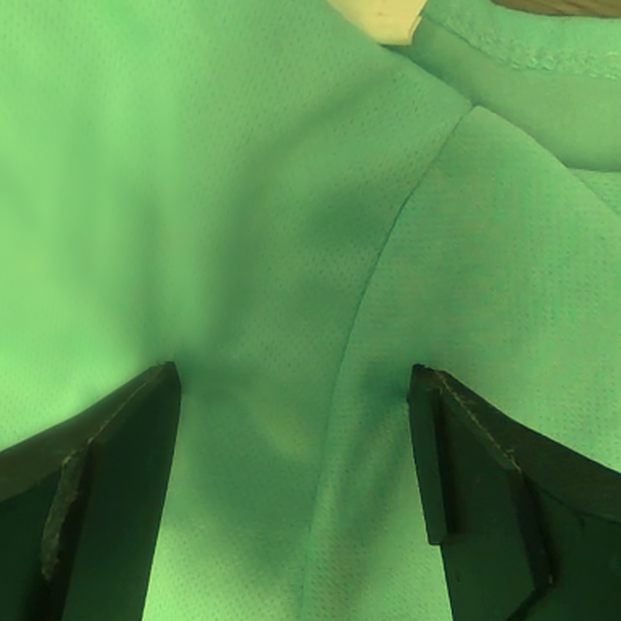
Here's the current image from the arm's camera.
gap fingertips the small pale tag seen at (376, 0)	8.8 cm.
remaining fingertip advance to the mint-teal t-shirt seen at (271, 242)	2.1 cm.
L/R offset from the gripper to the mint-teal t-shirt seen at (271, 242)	Left by 0.5 cm.
